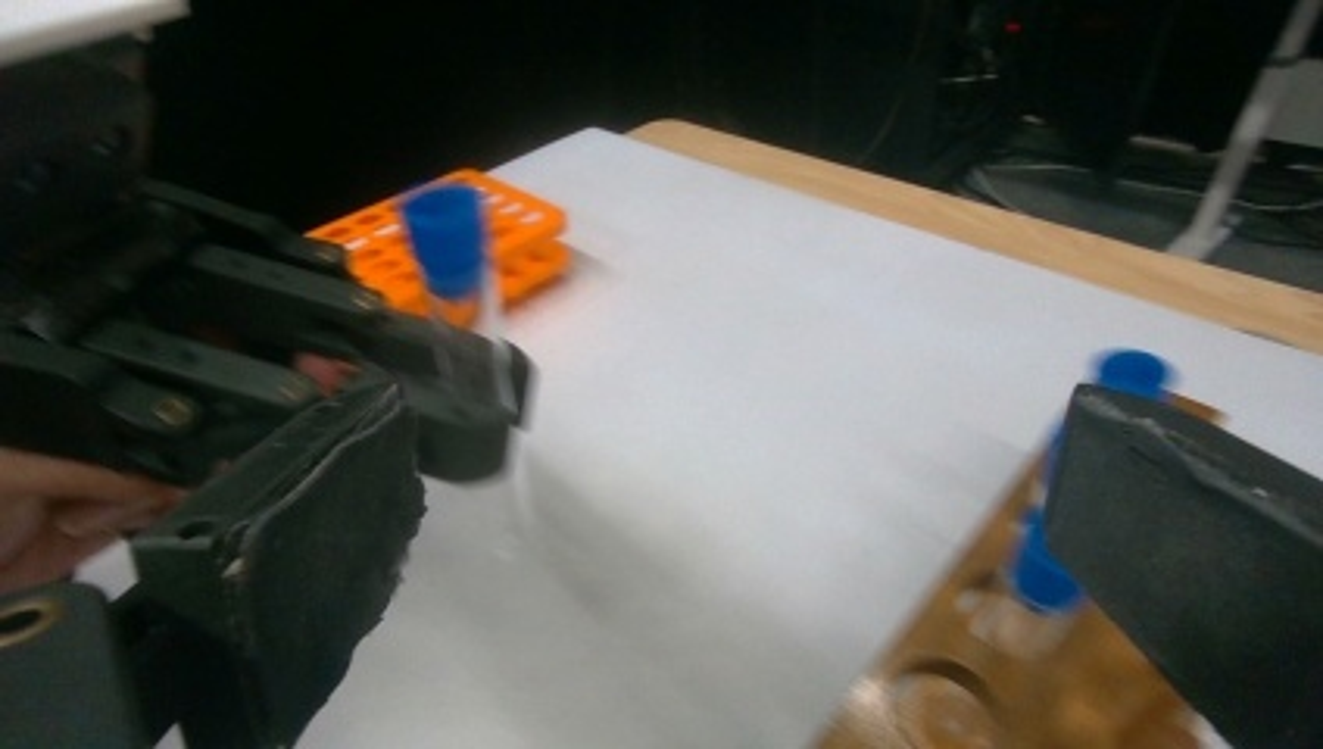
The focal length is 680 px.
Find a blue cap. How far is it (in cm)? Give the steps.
Pixel: (444, 210)
Edges: (441, 189), (451, 298)
Size in the image = sqrt((451 - 441)**2 + (298 - 189)**2) = 109 px
True size ~ 2.1 cm
Depth = focal length * true size / size in the image = 680 * 2.1 / 109 = 13.1 cm
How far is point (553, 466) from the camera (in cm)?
32.8
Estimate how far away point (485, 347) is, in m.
0.145
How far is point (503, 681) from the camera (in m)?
0.248
